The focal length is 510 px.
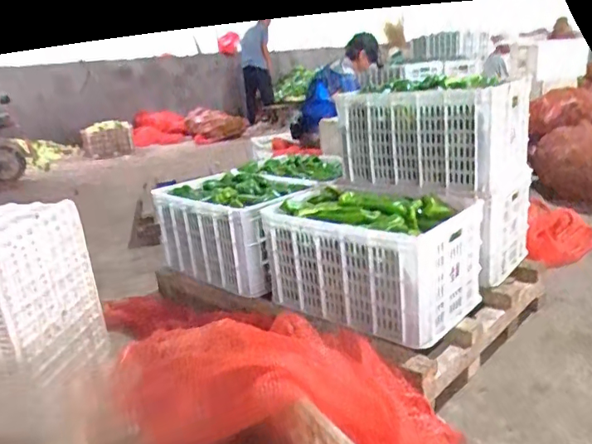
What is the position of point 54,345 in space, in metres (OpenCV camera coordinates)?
(-0.575, 0.293, 1.210)

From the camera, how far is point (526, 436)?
3.556 ft

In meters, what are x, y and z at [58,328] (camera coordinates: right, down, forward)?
(-0.576, 0.258, 1.234)

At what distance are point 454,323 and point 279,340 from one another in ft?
1.734

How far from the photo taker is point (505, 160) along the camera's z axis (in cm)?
147.2

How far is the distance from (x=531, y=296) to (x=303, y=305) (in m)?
0.678

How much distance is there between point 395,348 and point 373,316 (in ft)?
0.347

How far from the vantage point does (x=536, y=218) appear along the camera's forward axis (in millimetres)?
2085

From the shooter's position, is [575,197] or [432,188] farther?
[575,197]

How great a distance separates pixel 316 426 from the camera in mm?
792

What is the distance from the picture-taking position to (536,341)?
4.569ft

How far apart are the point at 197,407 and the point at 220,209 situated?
2.382 ft

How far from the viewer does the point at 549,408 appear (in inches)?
45.10

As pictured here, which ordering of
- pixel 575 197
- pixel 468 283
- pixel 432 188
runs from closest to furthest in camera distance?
pixel 468 283 → pixel 432 188 → pixel 575 197

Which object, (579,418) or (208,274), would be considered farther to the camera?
(208,274)

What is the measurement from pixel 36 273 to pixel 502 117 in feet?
4.107

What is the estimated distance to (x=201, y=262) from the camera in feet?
5.652

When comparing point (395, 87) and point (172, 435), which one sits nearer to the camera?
point (172, 435)

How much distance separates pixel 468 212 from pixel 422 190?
0.733 feet

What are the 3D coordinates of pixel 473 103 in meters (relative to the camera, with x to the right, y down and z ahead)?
(0.473, -0.318, 1.360)

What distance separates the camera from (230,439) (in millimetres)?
910

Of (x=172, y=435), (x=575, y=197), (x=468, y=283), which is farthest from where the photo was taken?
(x=575, y=197)

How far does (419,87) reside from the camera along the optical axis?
61.98 inches
